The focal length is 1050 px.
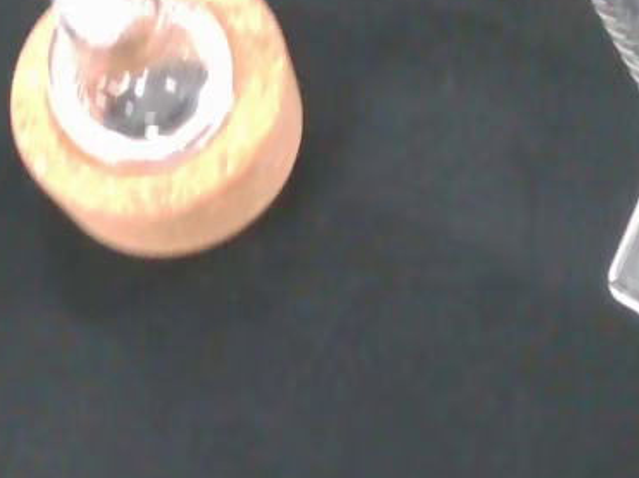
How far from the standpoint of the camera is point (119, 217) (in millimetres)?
283

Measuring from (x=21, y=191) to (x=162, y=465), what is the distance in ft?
0.32

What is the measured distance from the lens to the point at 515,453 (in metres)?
0.27

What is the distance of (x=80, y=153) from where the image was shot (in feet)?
0.93

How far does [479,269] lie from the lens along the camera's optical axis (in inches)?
11.48

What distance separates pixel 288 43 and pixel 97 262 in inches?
3.50

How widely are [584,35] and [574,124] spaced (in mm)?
29

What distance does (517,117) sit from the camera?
306mm

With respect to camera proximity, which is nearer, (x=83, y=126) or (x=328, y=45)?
(x=83, y=126)

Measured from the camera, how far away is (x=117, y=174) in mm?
281

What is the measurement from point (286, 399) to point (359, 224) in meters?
0.06

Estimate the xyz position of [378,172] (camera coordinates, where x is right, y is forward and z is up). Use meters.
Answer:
(0.017, 0.306, 0.019)

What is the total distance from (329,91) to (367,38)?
0.068 ft

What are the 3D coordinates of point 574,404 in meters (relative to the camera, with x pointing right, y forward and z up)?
(0.066, 0.275, -0.043)

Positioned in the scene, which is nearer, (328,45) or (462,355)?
(462,355)

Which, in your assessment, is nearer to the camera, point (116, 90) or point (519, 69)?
point (116, 90)

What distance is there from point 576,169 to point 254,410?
4.42 inches

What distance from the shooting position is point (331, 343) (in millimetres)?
289

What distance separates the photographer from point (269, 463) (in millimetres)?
280

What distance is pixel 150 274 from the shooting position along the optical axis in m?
0.30

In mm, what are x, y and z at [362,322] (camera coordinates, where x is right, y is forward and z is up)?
(12, 290, -23)
